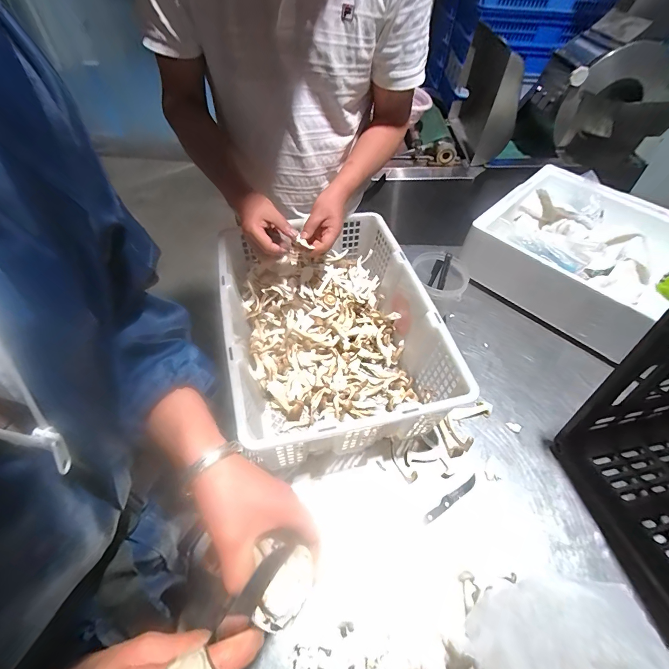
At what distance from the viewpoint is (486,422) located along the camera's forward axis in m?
0.69

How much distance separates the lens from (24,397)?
0.18m

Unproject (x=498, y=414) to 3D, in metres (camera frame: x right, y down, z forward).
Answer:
(0.326, 0.159, 0.701)

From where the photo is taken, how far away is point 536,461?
649 mm

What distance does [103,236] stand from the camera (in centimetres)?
26.6

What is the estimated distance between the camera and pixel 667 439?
27.32 inches

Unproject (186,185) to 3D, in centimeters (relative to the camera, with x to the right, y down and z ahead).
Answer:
(-80.9, -81.2, 192.8)

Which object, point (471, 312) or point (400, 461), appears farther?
point (471, 312)

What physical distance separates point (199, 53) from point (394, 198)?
97.9 cm

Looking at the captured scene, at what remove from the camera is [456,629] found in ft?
1.58

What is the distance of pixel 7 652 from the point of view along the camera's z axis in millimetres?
204

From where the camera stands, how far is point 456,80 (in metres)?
2.29

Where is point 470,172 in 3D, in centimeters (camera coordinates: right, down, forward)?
(55.0, -65.5, 142.6)

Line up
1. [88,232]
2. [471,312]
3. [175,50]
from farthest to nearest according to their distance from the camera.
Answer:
[471,312] → [175,50] → [88,232]

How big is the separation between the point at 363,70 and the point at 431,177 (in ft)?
2.40

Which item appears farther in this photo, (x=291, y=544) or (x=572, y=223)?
(x=572, y=223)

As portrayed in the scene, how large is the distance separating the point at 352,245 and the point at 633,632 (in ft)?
2.61

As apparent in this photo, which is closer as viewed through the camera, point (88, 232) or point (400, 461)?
point (88, 232)

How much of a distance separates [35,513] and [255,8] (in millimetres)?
740

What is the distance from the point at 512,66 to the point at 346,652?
2.12 metres

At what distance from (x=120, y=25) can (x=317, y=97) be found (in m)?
0.36

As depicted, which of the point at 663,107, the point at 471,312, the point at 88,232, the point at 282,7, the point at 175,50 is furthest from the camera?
the point at 663,107

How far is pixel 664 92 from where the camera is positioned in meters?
1.51
